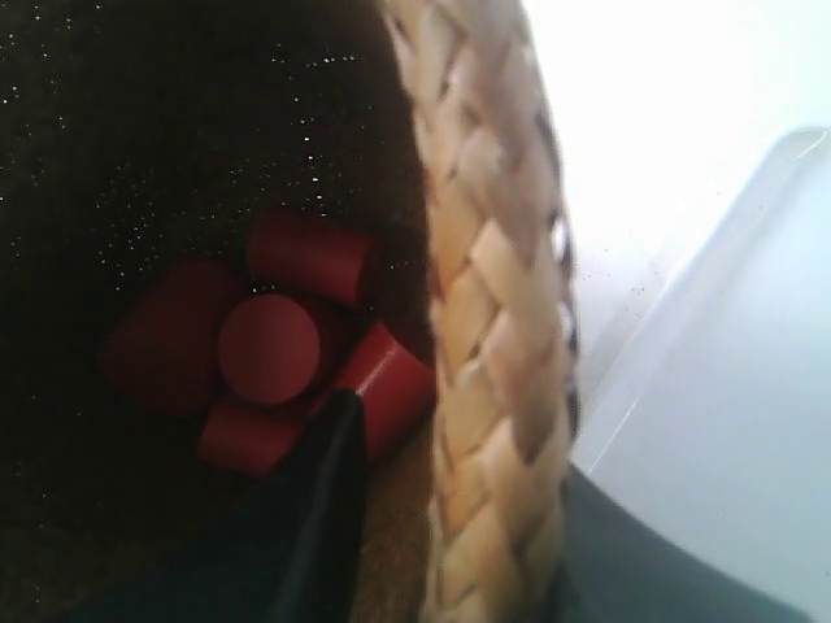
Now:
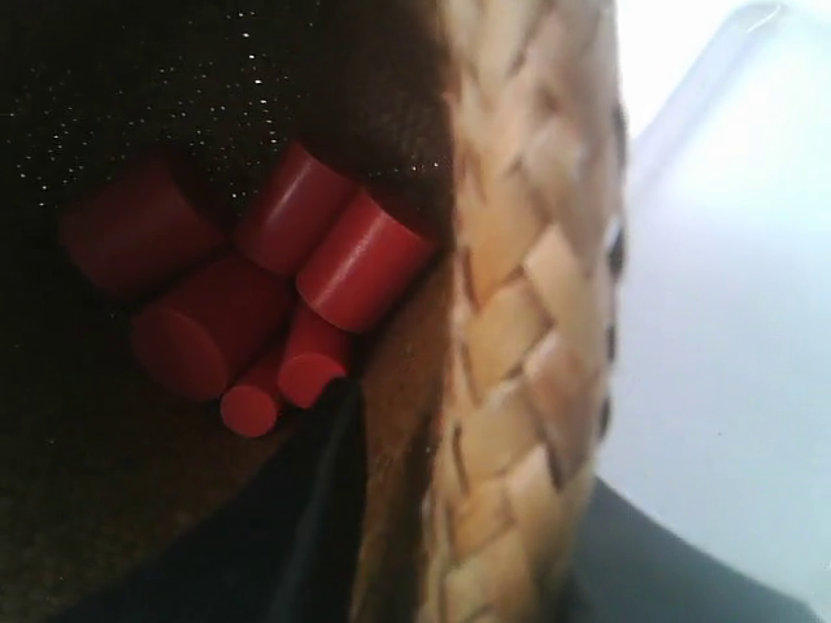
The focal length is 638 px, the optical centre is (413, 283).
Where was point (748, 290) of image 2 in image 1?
[818, 396]
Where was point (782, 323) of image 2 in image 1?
out of view
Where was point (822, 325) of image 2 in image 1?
out of view
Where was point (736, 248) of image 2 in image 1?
[799, 354]
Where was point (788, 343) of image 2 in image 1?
out of view
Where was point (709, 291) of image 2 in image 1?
[776, 398]
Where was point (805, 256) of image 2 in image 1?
out of view
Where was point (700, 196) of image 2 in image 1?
[754, 303]
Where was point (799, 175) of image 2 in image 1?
out of view
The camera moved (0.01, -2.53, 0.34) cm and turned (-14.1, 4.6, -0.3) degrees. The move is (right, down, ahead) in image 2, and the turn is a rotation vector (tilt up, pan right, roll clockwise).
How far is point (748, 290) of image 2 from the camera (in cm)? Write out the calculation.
Same point in image 1: (818, 396)
Lens distortion: small
Without the rotation = (818, 396) rotated by (14.1, -4.6, 0.3) degrees = (745, 238)
Parallax in y = 238 - 290 = -52 px
Pixels from centre = 238 - 283 = -45 px
Depth = (focal length * move down - pixels from centre * move ahead) / parallax = (638 * (-2.53) - (-45) * 0.34) / (-52) = (-1614.14 - (-15.3)) / (-52) = -1598.84 / (-52) = 30.7 cm
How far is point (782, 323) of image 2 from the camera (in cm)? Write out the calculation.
Same point in image 1: out of view, so can't triangulate
Depth ~ 30.2 cm
